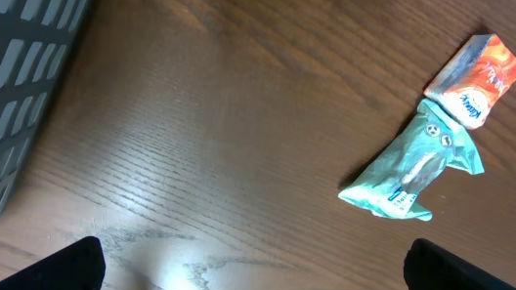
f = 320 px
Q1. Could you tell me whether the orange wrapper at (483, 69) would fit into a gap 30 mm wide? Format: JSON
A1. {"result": false}

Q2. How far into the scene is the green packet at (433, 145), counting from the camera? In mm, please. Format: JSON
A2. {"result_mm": 284}

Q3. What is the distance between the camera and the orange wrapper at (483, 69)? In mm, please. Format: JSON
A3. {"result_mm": 279}

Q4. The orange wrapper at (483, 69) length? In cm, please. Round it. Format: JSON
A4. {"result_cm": 7}

